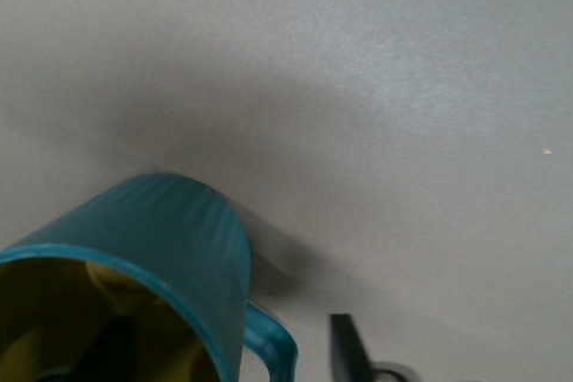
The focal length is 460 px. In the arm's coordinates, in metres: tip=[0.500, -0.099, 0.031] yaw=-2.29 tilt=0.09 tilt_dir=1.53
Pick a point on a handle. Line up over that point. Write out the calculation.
Handle: pixel (265, 338)
Going straight down, the gripper lands at: (240, 294)
Offset right in the image ≈ 0.011 m
Offset up in the image ≈ -0.016 m
Image right, in the arm's axes = (cos(yaw), sin(yaw)) = (cos(-2.29), sin(-2.29)) = (-0.659, -0.752)
Image up, in the arm's axes = (-sin(yaw), cos(yaw)) = (0.752, -0.659)
Move = offset right · image right + offset up · image up = 0.011 · (-0.659, -0.752) + (-0.016) · (0.752, -0.659) = (-0.019, 0.002) m
Target = tip + move = (0.500, -0.099) + (-0.019, 0.002) = (0.481, -0.097) m
Distance to move = √((-0.019)² + 0.002²) = 0.019 m
Lined up already (within 0.02 m)? 0.019 < 0.02, so yes
